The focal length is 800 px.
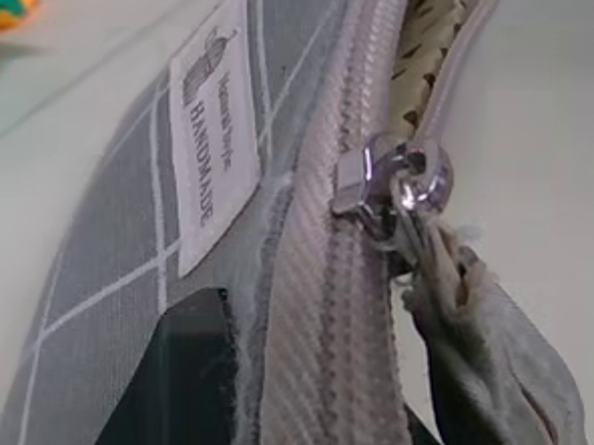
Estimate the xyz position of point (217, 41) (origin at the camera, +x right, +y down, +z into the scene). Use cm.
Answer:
(-1.5, -3.3, 14.6)

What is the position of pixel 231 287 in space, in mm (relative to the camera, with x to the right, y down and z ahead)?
(-7, 7, 88)

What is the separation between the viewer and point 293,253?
0.075 meters

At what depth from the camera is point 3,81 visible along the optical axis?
336 millimetres

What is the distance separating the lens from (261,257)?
0.078 m

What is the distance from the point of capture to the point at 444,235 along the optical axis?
70mm

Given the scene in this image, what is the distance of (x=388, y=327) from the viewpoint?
0.071 meters

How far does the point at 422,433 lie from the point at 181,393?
2.1cm

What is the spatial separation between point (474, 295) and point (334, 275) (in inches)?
0.47

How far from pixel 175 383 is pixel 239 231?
0.038 m

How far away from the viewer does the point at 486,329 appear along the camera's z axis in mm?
69

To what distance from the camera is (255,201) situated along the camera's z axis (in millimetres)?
105

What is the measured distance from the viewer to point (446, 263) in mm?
69

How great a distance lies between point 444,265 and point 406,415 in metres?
0.013

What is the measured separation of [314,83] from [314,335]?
40mm

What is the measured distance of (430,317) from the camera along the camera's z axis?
0.229ft

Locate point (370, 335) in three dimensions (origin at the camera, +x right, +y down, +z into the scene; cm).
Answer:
(0.6, 1.0, 6.9)
